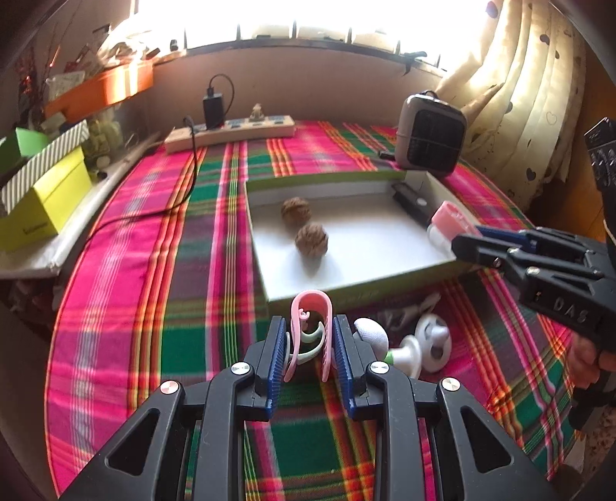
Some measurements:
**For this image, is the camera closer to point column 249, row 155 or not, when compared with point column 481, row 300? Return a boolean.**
False

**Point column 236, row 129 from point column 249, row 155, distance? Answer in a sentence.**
In the real scene, point column 236, row 129 and point column 249, row 155 are separated by 8.8 centimetres, point to point.

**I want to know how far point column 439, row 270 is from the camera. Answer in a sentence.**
Looking through the camera, point column 439, row 270 is about 17.8 centimetres away.

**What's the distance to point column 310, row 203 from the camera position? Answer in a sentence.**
In this image, the depth of point column 310, row 203 is roughly 26.0 centimetres.

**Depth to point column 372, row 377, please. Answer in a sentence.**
Point column 372, row 377 is at a depth of 7.3 centimetres.

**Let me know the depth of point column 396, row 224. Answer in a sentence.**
Relative to the camera, point column 396, row 224 sits at a depth of 25.0 centimetres.

